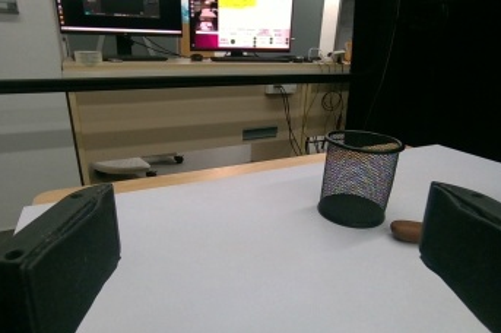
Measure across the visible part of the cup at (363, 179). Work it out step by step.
Physical size ≈ 7.4 cm
Edge pixels: (325, 170), (390, 187)
Size in the image = √((390 − 325)² + (187 − 170)²) = 67 px
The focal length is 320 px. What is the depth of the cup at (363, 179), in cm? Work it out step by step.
Depth = focal length × physical size / size in the image = 320 × 7.4 / 67 = 35.3 cm
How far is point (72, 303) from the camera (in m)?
0.065
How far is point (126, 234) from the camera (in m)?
0.349
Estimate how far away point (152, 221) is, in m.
0.375
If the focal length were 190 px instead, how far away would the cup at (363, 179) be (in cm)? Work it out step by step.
Depth = focal length × physical size / size in the image = 190 × 7.4 / 67 = 21.0 cm
